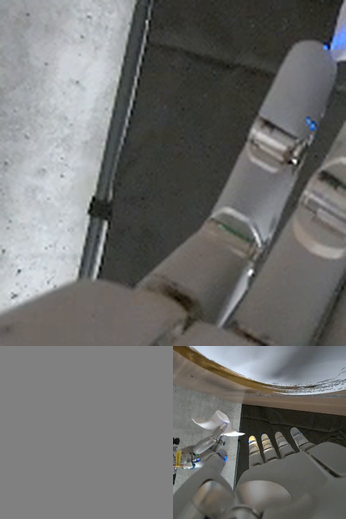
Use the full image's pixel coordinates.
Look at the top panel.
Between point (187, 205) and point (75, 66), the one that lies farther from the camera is point (75, 66).
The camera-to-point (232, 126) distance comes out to 25.2 in.
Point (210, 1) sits 26.5 in from the camera.
